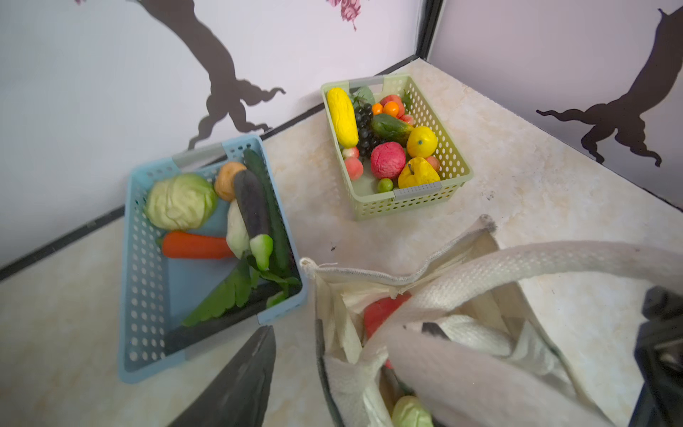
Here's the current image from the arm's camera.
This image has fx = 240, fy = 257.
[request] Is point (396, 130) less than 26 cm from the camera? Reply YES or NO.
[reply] NO
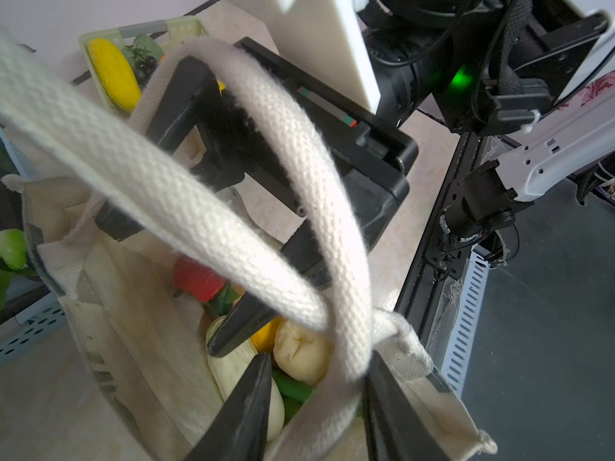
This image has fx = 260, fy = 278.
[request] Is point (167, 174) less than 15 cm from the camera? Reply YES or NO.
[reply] YES
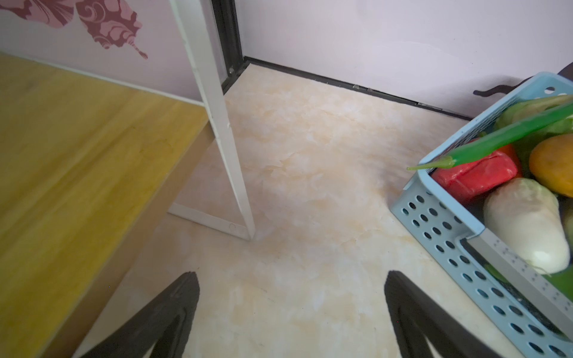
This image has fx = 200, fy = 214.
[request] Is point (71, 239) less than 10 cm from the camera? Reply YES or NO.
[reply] YES
